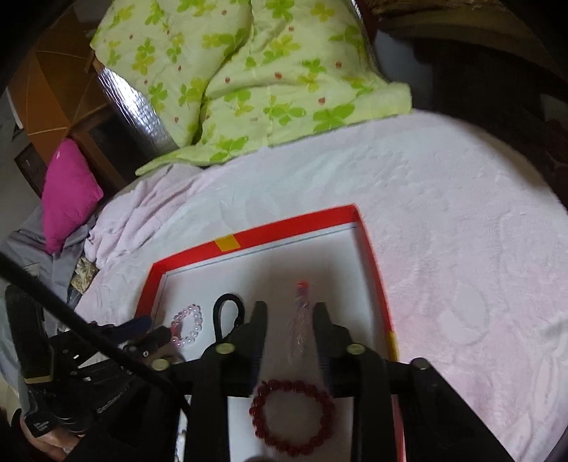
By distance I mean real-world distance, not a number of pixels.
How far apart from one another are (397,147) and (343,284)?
0.24m

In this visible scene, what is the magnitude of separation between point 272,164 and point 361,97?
25.2 cm

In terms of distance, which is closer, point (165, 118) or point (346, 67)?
point (346, 67)

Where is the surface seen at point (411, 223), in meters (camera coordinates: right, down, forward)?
(0.123, -0.027, 0.190)

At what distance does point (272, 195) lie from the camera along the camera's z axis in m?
0.30

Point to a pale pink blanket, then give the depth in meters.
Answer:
[461,248], 0.153 meters

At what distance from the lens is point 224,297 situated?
19.6 cm

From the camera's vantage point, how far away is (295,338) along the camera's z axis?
6.24 inches

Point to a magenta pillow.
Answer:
(69,195)

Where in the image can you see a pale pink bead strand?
[302, 320]

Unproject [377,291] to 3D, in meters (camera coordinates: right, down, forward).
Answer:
(0.065, 0.030, 0.148)

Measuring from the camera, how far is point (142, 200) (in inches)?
16.31

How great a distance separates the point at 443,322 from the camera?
0.13 m

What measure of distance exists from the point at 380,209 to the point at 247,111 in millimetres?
491

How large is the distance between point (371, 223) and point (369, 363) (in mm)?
169

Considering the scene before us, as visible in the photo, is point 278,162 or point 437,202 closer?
point 437,202

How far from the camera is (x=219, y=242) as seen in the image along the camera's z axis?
0.23m

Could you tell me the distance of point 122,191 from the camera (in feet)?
1.93

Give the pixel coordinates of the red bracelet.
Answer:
(292, 412)

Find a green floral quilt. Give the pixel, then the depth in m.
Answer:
(248, 78), 0.464 m

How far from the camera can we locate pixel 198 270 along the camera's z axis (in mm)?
246

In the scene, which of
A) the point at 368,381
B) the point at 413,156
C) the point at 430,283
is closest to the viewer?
the point at 368,381
